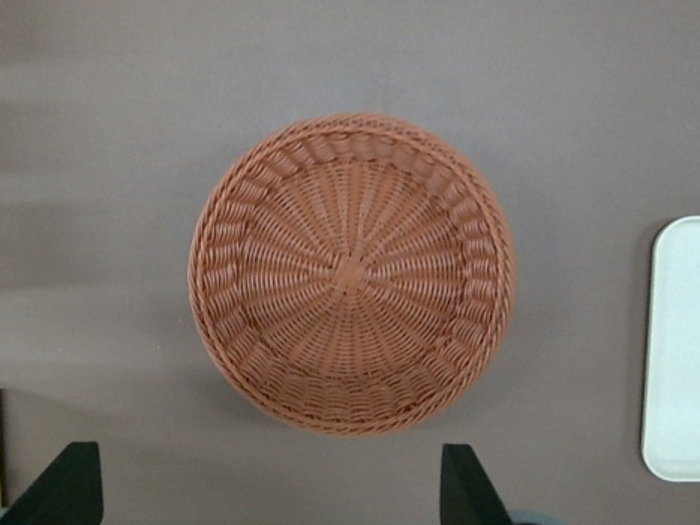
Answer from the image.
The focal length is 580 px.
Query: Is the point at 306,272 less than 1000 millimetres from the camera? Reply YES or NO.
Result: YES
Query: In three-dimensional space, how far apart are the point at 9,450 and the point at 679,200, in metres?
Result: 0.729 metres
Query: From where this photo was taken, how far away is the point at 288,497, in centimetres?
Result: 60.6 centimetres
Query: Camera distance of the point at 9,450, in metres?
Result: 0.599 metres
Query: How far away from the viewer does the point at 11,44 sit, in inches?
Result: 21.7 inches
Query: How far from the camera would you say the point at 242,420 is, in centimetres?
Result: 59.6 centimetres
